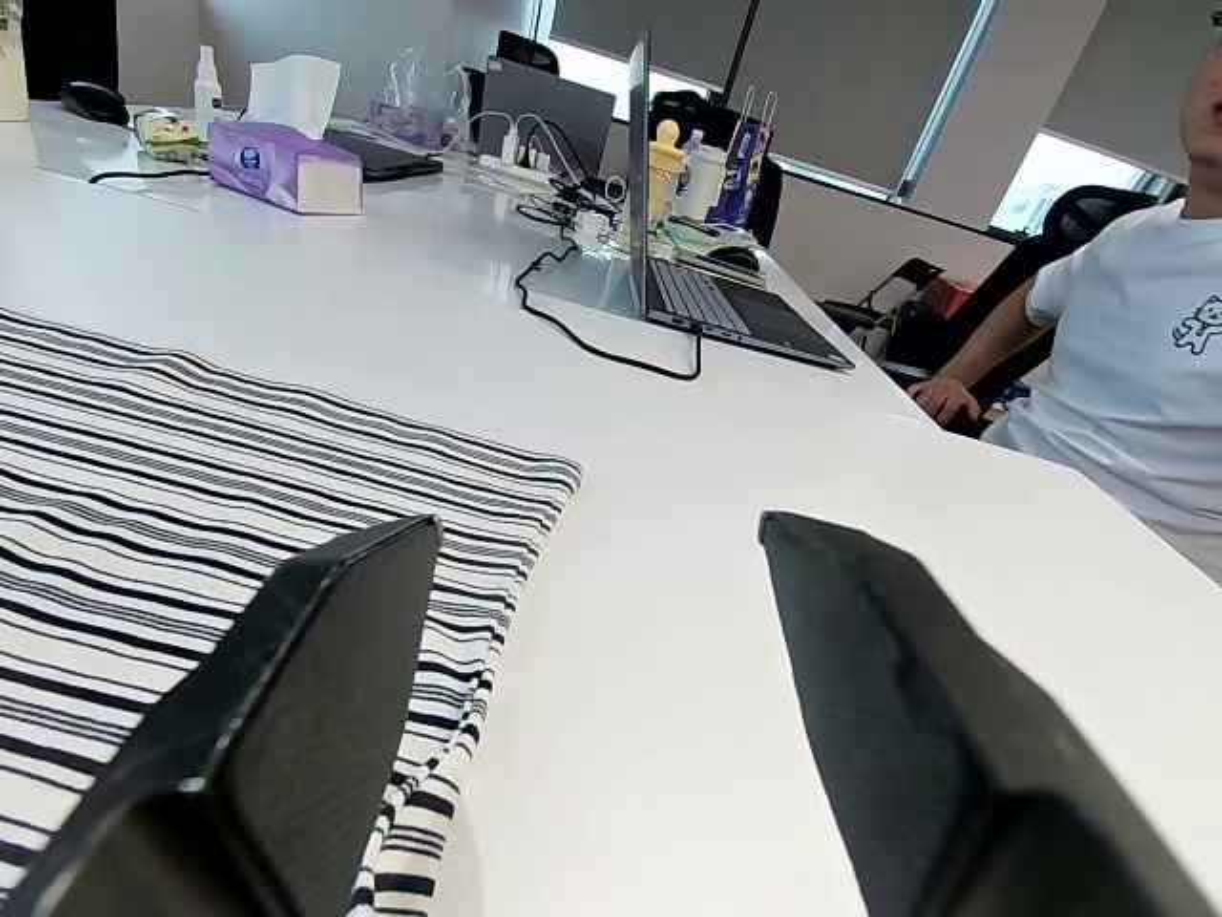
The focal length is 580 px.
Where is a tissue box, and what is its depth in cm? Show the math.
Location: (273, 163)
Opposite edges: (272, 203), (298, 132)
Apparent size = √((298 - 272)² + (203 - 132)²) = 76 px
Physical size ≈ 7.7 cm
Depth = focal length × physical size / apparent size = 580 × 7.7 / 76 = 58.8 cm
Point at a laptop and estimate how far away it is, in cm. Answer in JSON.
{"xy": [739, 323], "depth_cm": 69.2}
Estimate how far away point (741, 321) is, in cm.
70.9
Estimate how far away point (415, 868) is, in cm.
14.3
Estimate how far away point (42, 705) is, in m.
0.15
